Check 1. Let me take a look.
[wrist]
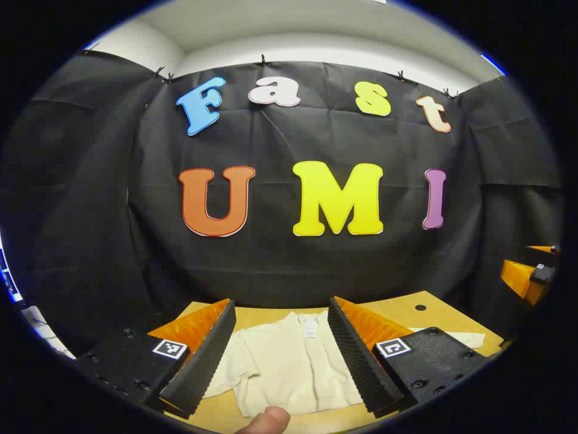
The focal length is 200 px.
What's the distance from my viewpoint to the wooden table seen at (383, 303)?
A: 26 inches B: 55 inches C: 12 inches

A

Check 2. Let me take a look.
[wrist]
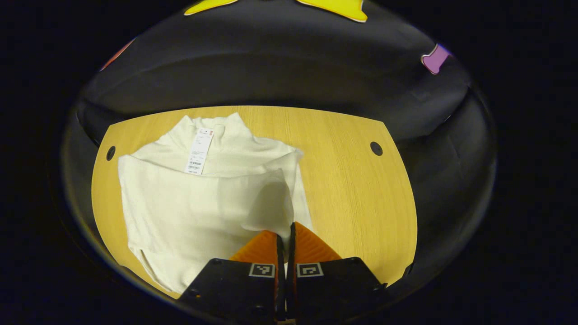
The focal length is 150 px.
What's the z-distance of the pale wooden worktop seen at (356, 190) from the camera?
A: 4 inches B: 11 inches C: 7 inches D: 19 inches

B

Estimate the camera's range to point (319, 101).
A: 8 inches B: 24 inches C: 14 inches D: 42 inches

C

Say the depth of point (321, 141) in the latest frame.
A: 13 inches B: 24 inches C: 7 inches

A

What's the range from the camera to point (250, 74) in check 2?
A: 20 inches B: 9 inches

B

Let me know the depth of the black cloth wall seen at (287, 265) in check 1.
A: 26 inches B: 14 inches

A

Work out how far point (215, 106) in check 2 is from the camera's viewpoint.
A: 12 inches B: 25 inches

A

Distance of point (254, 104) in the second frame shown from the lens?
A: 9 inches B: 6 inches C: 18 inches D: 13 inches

D

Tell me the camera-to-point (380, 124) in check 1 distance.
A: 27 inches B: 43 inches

A

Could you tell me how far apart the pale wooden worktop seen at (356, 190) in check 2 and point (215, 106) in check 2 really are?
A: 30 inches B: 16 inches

B

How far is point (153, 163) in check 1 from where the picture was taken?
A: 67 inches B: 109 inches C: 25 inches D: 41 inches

C

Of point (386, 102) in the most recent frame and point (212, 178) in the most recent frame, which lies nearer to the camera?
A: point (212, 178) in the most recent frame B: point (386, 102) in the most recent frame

A

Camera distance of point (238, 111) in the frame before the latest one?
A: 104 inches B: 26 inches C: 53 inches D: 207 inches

B

